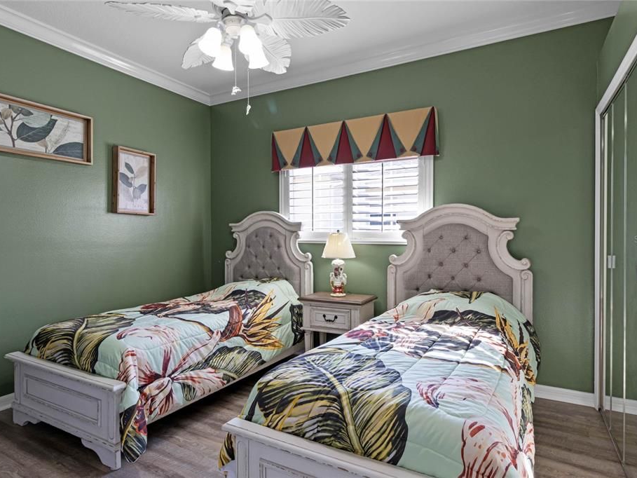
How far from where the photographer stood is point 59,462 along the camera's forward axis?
2.22m

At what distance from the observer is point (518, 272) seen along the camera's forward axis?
9.95ft

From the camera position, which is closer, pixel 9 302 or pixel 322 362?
pixel 322 362

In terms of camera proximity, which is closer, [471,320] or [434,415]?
[434,415]

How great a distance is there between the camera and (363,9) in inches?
115

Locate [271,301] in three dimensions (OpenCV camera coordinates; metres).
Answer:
(-0.41, 0.55, 3.59)

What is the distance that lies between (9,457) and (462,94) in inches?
153

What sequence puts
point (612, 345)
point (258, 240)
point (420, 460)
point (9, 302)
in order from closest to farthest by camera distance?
point (420, 460) < point (612, 345) < point (9, 302) < point (258, 240)

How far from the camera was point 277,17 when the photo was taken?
2.08 m

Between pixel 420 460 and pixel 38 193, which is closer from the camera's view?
pixel 420 460

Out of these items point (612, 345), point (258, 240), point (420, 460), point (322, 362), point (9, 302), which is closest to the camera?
point (420, 460)

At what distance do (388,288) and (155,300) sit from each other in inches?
90.2

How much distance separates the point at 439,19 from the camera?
3081 mm

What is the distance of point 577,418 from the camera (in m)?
2.73

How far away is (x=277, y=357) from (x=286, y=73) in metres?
2.69

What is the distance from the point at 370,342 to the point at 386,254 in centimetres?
148

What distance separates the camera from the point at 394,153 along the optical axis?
355cm

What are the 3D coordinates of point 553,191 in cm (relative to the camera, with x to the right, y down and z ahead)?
(171, -35, 302)

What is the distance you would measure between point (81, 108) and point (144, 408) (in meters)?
2.53

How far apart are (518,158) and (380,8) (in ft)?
4.91

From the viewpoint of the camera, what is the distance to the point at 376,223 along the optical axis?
3715mm

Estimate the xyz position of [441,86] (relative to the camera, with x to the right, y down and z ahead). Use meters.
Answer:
(1.02, -1.26, 3.42)

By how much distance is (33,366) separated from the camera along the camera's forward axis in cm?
251
